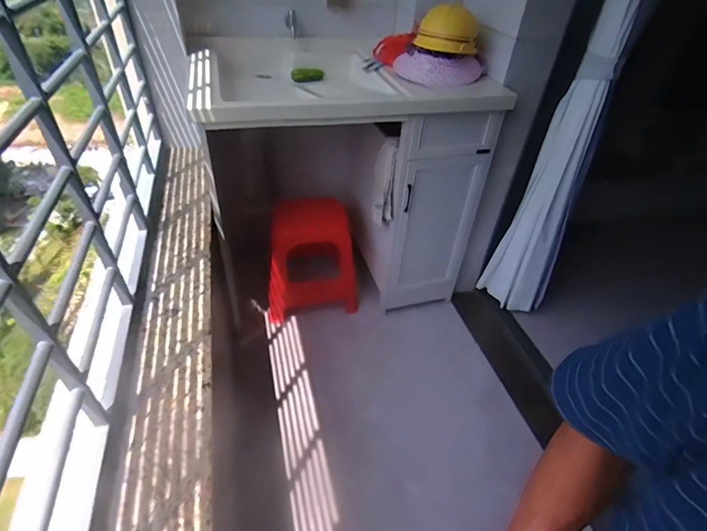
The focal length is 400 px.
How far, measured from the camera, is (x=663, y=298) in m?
1.689

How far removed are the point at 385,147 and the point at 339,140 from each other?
0.666 ft

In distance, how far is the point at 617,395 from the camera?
0.950ft

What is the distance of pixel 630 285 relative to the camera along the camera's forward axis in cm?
180.3

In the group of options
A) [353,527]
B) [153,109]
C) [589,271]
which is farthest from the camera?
[589,271]

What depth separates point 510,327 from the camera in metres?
1.723

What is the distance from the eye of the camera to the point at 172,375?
82.4cm

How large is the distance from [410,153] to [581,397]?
1.128m

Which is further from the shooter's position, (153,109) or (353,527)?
(153,109)

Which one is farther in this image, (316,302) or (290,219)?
(316,302)

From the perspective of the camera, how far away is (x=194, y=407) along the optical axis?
77.3cm

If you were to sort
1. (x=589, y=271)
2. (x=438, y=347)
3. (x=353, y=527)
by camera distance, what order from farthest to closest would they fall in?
(x=589, y=271)
(x=438, y=347)
(x=353, y=527)

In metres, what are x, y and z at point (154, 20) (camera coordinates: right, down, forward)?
(-0.642, -0.791, 1.296)

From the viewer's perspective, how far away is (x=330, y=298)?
5.772ft

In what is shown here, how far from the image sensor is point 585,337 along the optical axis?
1803 millimetres

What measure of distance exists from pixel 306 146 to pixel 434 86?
0.581m

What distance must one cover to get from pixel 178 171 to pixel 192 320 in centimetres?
72.8

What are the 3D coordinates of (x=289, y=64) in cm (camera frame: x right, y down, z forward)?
(-24.6, -77.6, 155.6)

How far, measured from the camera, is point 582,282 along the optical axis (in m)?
1.884

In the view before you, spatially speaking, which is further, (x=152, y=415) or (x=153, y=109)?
(x=153, y=109)

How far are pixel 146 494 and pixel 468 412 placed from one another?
1175 mm

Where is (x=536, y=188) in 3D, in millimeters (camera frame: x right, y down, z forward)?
(734, -311, 1616)

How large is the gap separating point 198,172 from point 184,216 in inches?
10.29
